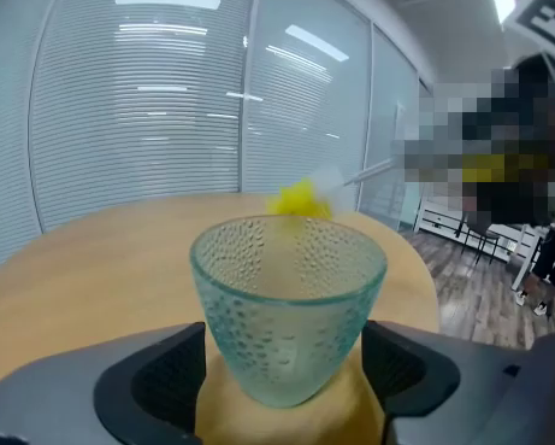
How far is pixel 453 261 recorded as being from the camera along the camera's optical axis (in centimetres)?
162.5

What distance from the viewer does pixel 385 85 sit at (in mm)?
1316

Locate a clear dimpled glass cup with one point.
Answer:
[289,306]

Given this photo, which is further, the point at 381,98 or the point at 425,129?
the point at 381,98

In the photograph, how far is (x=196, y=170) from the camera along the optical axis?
0.826 m

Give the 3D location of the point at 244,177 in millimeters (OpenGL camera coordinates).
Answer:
(-173, 238, -953)

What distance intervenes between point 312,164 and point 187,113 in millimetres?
777

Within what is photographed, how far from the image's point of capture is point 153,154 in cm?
70.5

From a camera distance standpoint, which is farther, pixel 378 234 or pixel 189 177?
pixel 189 177

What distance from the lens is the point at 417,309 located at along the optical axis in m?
0.142

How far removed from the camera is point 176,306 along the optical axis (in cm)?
14.6

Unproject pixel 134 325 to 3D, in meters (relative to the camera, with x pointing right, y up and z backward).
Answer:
(-0.123, -0.084, -0.117)

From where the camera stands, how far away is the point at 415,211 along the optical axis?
2.537 metres

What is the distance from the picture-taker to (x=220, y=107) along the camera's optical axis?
796mm

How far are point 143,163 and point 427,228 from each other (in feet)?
12.041

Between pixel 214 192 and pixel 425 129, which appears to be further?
pixel 214 192

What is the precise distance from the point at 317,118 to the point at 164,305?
49.04 inches

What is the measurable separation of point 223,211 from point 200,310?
0.363 m
